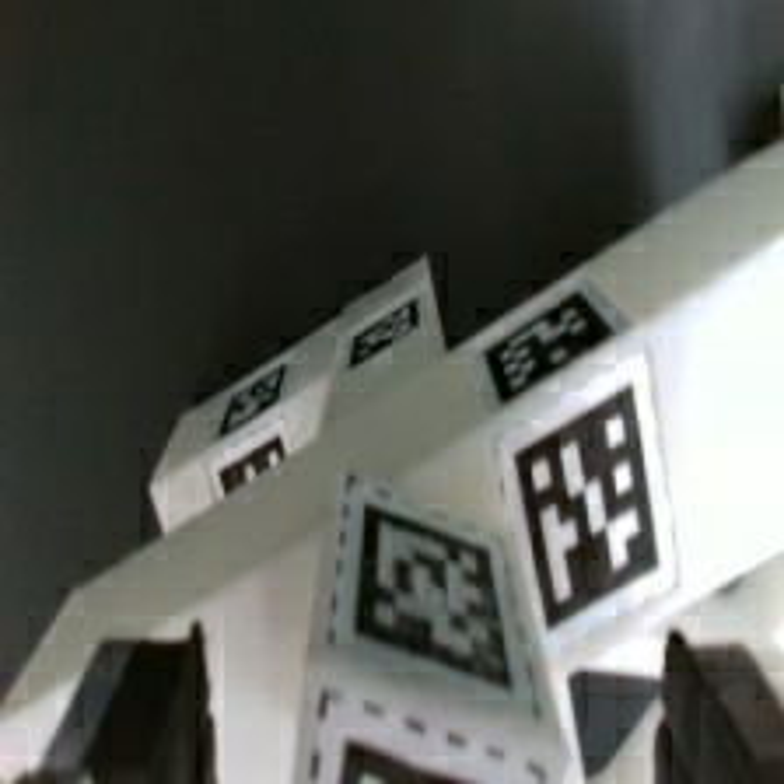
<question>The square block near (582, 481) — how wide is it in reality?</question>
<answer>2.5 cm</answer>
